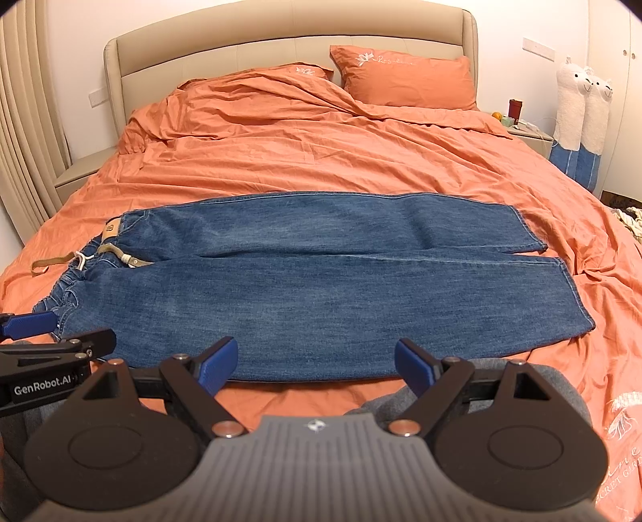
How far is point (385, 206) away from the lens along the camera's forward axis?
576 mm

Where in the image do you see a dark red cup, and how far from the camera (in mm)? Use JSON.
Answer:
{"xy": [515, 108], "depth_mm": 1290}

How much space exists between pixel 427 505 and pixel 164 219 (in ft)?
2.127

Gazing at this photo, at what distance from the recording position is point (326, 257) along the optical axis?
0.449 m

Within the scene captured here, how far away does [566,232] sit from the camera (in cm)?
44.3

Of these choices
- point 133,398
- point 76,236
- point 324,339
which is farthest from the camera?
point 76,236

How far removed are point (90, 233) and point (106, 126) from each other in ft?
4.136

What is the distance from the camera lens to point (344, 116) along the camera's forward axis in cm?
98.0

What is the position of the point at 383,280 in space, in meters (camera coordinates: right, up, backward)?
(0.095, -0.017, -0.424)

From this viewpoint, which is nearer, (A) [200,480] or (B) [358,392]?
(A) [200,480]

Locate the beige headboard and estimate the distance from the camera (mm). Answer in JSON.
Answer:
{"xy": [281, 44], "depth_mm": 1104}

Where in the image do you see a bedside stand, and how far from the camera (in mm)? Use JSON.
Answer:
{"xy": [529, 134], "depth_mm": 1243}

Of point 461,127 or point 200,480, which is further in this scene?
point 461,127

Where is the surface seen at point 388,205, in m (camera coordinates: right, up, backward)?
(0.142, 0.128, -0.581)

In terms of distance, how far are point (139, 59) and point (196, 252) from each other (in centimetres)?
132.8

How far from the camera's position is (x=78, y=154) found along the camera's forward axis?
1335 mm

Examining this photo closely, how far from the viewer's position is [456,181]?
25.30 inches

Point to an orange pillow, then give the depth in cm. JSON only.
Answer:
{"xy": [405, 76], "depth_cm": 105.7}

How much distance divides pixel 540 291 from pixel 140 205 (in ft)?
2.730

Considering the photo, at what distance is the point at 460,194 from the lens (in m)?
0.601

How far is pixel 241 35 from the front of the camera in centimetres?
105.2
